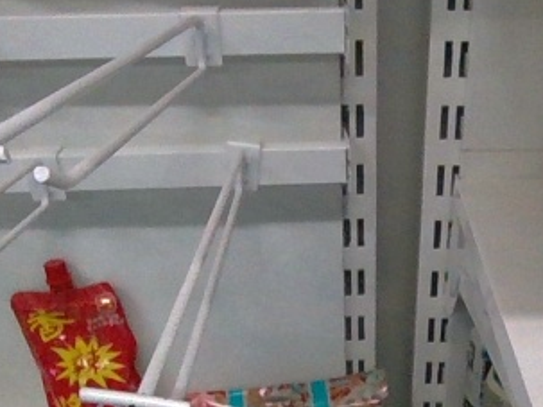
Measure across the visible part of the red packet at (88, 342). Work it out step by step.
Physical span ~ 8.6 cm
Edge pixels: (36, 362), (128, 328)
Span in pixels = sqrt((128 - 36)**2 + (362 - 328)**2) = 98 px
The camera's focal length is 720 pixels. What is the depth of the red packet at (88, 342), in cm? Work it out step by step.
Depth = focal length * physical span / span in pixels = 720 * 8.6 / 98 = 63.2 cm
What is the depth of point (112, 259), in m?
0.591
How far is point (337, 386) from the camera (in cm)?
66.3
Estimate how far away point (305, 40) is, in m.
0.491
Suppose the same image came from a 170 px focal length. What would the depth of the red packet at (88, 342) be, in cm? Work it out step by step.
Depth = focal length * physical span / span in pixels = 170 * 8.6 / 98 = 14.9 cm
